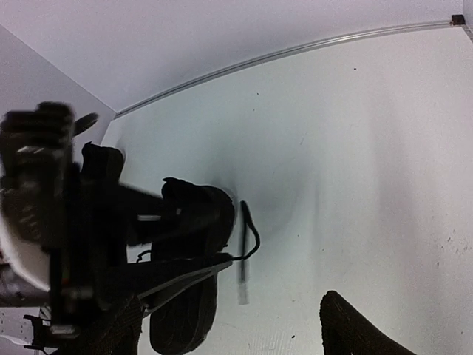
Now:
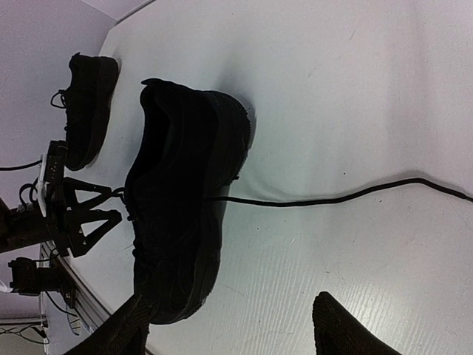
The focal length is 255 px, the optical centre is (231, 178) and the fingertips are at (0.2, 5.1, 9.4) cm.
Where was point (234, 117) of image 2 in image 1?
[224, 203]
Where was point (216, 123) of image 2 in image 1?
[213, 208]
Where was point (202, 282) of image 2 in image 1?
[204, 321]
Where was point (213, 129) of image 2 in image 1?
[211, 211]
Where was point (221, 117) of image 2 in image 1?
[215, 204]
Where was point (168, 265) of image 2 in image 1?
[181, 305]
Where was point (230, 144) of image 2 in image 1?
[222, 222]
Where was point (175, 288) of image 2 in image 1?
[185, 322]
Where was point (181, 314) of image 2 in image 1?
[188, 346]
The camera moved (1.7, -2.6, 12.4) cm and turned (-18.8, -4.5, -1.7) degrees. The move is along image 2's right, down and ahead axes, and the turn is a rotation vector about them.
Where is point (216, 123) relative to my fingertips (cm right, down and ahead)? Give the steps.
Same point in image 1: (213, 208)
Lens distortion: too large to triangulate
Depth by eye ≈ 24.0 cm
Right of the camera = (x - centre x) · depth / focal length = (216 - 231) · 24.0 / 255 = -1.4 cm
Down from the camera = (y - centre y) · depth / focal length = (123 - 178) · 24.0 / 255 = -5.2 cm
From the fingertips = (right, down, depth) - fingertips = (-1.4, -5.2, 24.0) - (0.2, 5.1, 9.4) = (-1.6, -10.3, 14.6) cm
Would the fingertips close on that exact spot? no
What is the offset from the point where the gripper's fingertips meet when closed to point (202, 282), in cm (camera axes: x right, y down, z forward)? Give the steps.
Same point in image 1: (204, 321)
Lens distortion: too large to triangulate
Depth by eye ≈ 26.2 cm
Right of the camera ≈ -3.2 cm
Down from the camera ≈ 11.5 cm
From the fingertips = (right, down, depth) - fingertips = (-3.2, 11.5, 26.2) - (0.2, 5.1, 9.4) = (-3.4, 6.4, 16.8) cm
Would the fingertips close on that exact spot? no
